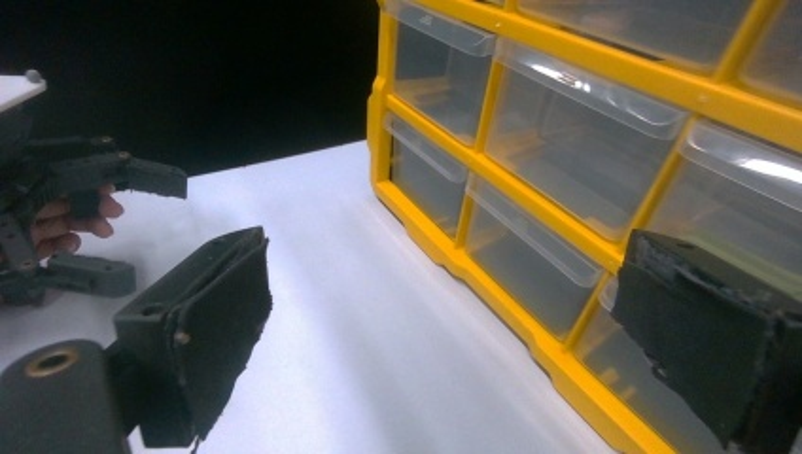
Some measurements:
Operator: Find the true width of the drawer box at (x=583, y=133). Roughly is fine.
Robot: Probably around 8 centimeters.
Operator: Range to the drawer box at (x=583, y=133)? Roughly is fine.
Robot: I'd say 23 centimeters.
